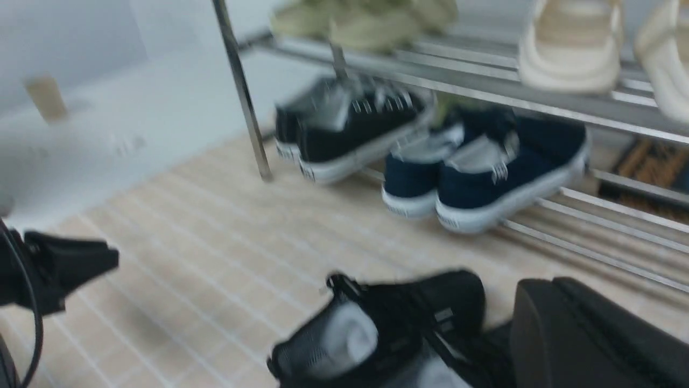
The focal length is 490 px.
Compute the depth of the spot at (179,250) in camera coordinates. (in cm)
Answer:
70.2 cm.
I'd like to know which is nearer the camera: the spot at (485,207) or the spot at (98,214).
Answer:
The spot at (485,207).
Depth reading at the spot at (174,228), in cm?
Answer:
74.9 cm.
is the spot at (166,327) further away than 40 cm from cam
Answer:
Yes.
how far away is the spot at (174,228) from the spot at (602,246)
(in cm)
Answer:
60.7 cm.
